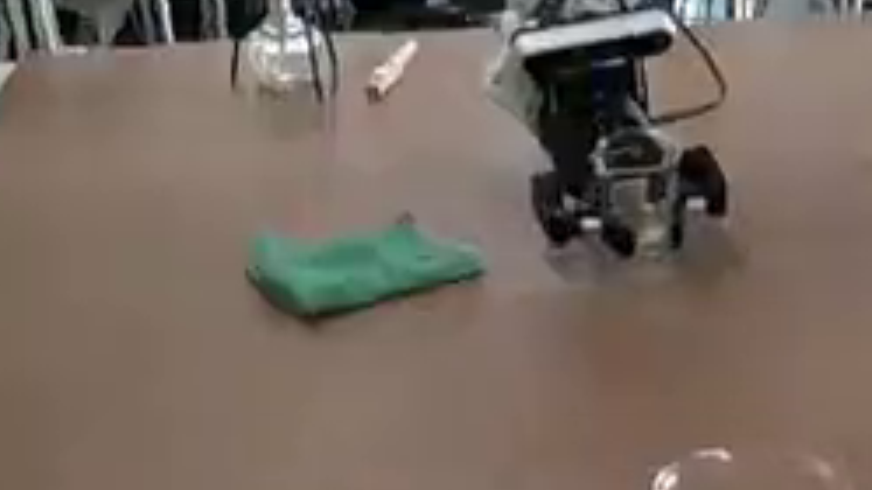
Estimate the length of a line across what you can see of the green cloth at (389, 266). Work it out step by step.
True span ≈ 15.9 cm
Opposite edges: (254, 280), (480, 258)
Span in the image = sqrt((480 - 254)^2 + (280 - 258)^2) = 227 px
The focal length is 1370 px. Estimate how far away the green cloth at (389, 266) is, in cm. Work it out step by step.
Depth = focal length * true span / span in the image = 1370 * 15.9 / 227 = 96.0 cm
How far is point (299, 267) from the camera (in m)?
0.95
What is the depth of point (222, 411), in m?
0.80
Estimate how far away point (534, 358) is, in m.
0.85
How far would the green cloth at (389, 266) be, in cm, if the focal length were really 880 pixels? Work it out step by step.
Depth = focal length * true span / span in the image = 880 * 15.9 / 227 = 61.6 cm
